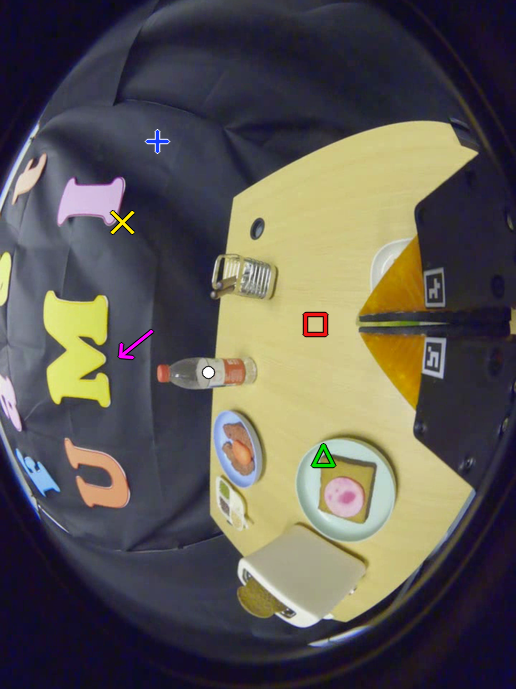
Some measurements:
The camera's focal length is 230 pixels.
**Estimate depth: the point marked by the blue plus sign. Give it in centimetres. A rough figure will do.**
around 47 cm

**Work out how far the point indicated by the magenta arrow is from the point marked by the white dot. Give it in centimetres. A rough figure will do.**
around 42 cm

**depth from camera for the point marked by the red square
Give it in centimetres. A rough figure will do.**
around 37 cm

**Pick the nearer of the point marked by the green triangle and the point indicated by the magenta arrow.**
the point marked by the green triangle

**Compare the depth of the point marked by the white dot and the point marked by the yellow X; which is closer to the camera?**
the point marked by the white dot

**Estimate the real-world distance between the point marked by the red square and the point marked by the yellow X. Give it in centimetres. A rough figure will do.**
around 69 cm

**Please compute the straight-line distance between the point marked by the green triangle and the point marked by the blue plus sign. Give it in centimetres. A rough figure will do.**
around 101 cm

